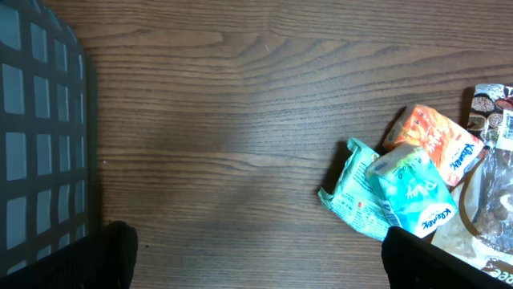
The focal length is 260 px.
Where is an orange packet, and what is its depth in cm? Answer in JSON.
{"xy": [422, 128], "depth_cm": 25.1}
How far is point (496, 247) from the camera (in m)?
0.242
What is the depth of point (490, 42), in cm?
28.0
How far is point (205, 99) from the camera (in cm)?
26.6
